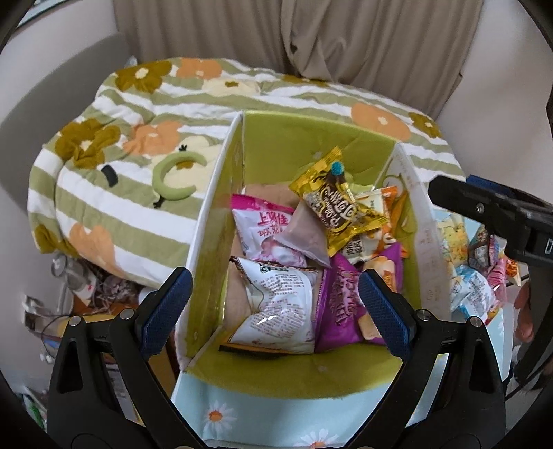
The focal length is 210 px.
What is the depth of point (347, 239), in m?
0.245
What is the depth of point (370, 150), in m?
0.298
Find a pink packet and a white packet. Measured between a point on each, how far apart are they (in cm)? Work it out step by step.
Pink packet: at (260, 219), depth ≈ 26.4 cm
White packet: at (279, 325), depth ≈ 16.9 cm
Gap in the image plane ≈ 9.3 cm
Depth gap = 26.4 - 16.9 = 9.5 cm
Total distance = √(gap in the image plane² + depth gap²) = √(9.3² + 9.5²) = 13.3 cm
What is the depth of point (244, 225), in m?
0.260
